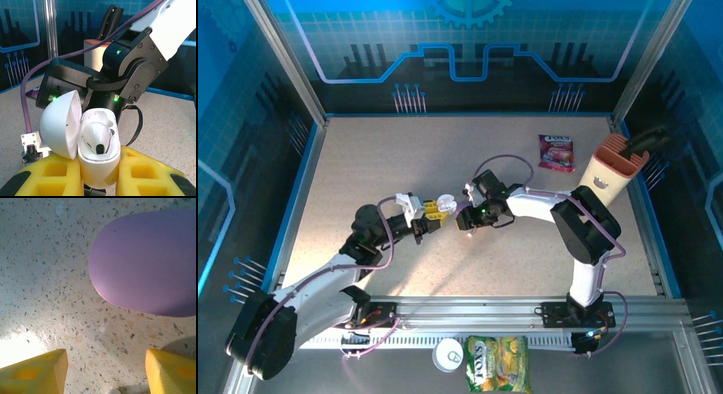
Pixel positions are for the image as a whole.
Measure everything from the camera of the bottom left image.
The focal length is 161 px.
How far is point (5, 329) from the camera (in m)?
0.170
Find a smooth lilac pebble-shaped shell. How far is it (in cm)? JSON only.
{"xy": [160, 264], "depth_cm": 6.0}
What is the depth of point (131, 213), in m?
0.089
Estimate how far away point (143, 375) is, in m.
0.096
